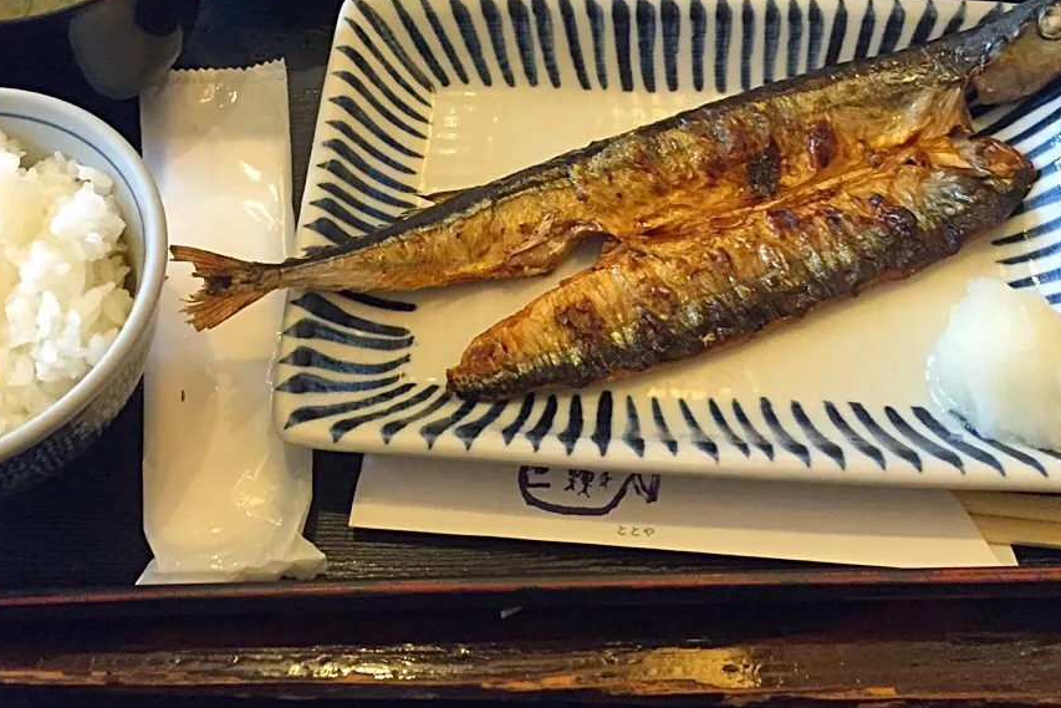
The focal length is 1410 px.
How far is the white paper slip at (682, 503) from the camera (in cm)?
41.0
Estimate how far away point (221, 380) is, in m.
0.434
